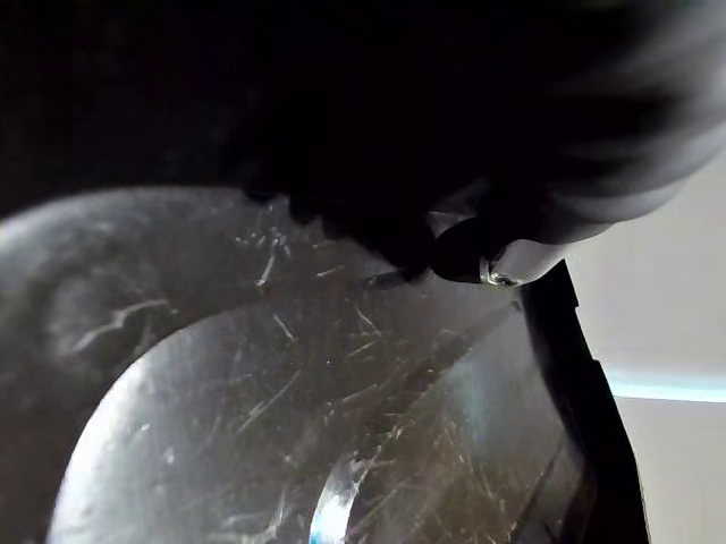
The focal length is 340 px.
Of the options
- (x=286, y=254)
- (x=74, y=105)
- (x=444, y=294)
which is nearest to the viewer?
(x=74, y=105)

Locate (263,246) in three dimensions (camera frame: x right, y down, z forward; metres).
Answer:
(-0.030, -0.010, 0.094)

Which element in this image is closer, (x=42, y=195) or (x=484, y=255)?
(x=42, y=195)

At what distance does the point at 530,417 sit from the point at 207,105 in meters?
0.20

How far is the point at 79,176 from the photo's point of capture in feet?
0.23

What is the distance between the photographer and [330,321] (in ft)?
0.35

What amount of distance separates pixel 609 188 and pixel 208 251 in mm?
89

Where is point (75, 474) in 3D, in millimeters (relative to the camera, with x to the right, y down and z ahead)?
(-57, 36, 65)

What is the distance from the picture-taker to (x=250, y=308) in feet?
0.30

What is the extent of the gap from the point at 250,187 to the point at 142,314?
41 mm

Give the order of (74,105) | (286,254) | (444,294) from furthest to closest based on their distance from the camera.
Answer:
(444,294), (286,254), (74,105)

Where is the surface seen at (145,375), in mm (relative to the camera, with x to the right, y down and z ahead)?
(-49, 20, 75)

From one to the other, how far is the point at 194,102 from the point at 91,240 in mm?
36

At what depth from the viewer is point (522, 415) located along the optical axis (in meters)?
0.18

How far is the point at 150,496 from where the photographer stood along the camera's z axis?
73 mm

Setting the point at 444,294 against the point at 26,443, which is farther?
the point at 444,294

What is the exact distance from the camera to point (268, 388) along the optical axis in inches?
3.64

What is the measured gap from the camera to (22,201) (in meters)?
0.06

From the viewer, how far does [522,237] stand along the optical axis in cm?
9.5

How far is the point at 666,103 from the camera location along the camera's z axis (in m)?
0.05

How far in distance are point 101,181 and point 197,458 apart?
64 millimetres

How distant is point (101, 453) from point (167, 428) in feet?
0.04

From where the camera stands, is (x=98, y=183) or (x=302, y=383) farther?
(x=302, y=383)
